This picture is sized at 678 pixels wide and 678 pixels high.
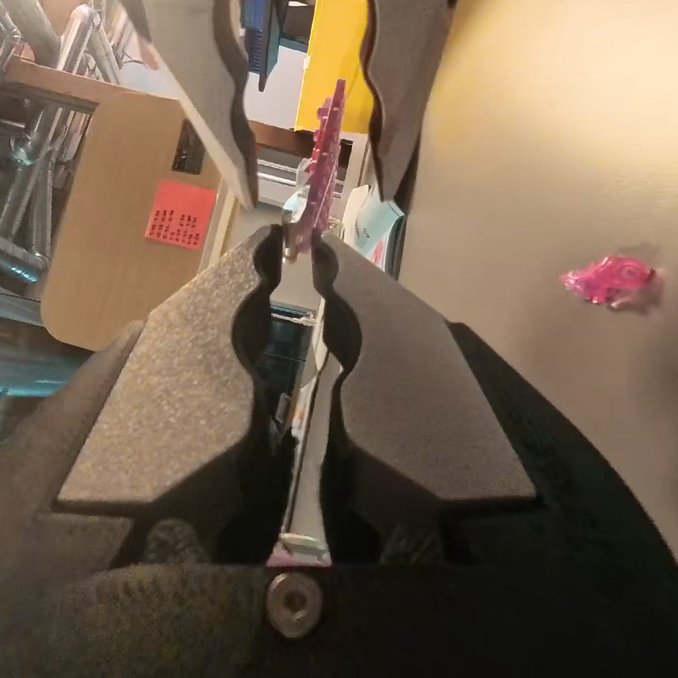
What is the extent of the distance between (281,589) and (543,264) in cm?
14.6

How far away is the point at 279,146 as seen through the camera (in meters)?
2.990

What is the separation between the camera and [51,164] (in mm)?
3449

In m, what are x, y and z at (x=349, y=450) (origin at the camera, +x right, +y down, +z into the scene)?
(0.001, 0.016, 0.074)

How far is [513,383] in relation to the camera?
87 mm

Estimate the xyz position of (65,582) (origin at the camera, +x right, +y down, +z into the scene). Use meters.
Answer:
(-0.032, 0.028, 0.057)

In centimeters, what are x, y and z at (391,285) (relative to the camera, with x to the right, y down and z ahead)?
(1.1, -1.3, 10.8)

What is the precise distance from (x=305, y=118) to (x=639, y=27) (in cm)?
48.0

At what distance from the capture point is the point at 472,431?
78 mm

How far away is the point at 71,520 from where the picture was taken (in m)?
0.062

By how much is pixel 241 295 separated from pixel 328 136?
76 mm

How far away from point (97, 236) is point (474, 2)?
19.87 inches

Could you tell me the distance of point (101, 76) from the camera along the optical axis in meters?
3.611

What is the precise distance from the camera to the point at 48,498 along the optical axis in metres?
0.064

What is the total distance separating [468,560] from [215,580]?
0.031 metres

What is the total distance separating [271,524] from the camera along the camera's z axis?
368 mm

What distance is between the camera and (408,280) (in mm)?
314

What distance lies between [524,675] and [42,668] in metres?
0.046
